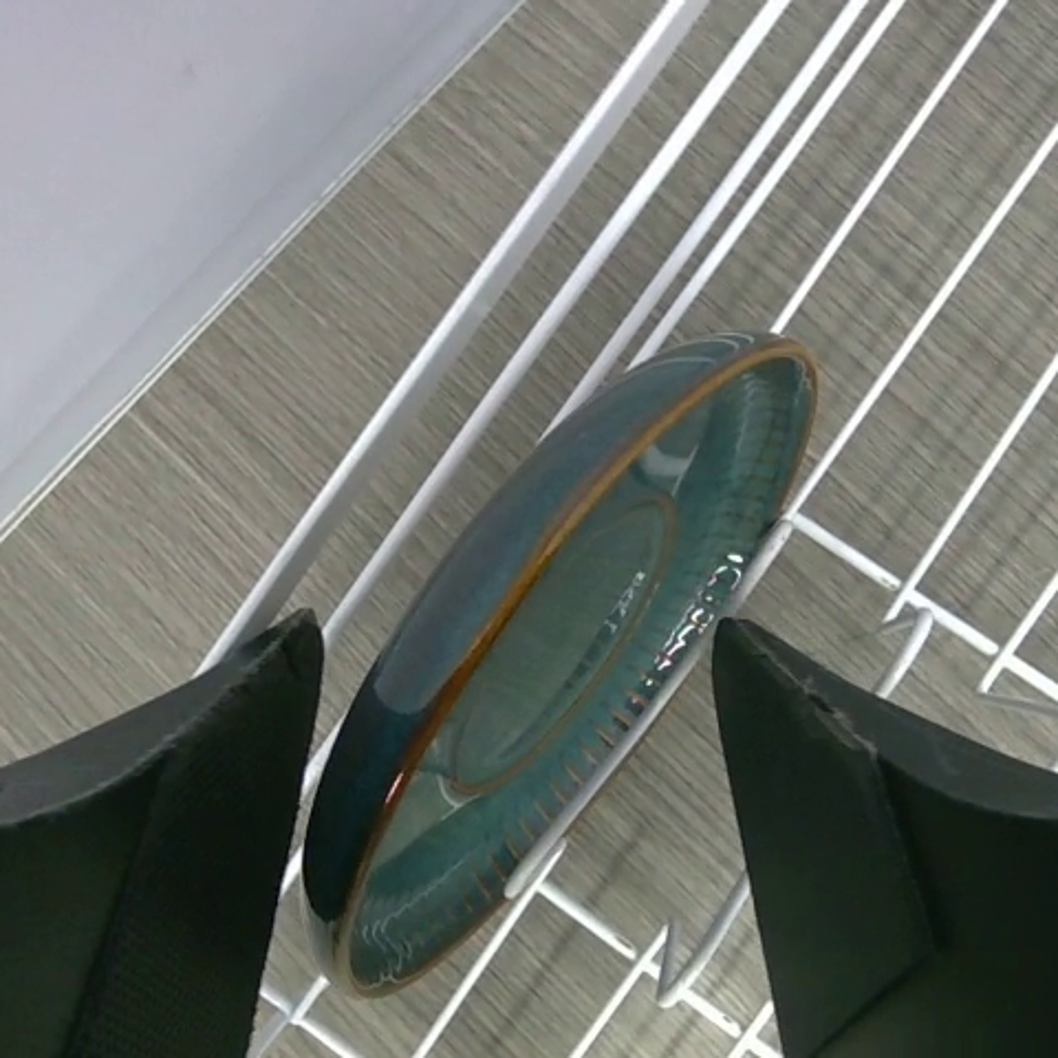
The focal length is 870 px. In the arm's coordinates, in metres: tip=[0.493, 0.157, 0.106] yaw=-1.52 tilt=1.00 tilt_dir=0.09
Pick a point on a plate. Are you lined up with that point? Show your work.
Plate: pixel (486, 770)
Spot straight below the gripper: (524, 639)
Gap right in the picture ≈ -0.009 m
Gap up in the picture ≈ -0.027 m
Picture right, in the arm's axes = (cos(yaw), sin(yaw)) = (cos(-1.52), sin(-1.52)) = (0.051, -0.999)
Picture up, in the arm's axes = (-sin(yaw), cos(yaw)) = (0.999, 0.051)
Move = gap right * picture right + gap up * picture up = -0.009 * (0.051, -0.999) + (-0.027) * (0.999, 0.051) = (-0.027, 0.008) m
Goal = tip + move = (0.493, 0.157) + (-0.027, 0.008) = (0.466, 0.165) m
Distance to move = sqrt((-0.027)^2 + 0.008^2) = 0.028 m
Lined up (within 0.02 m)? 0.028 >= 0.02, so no
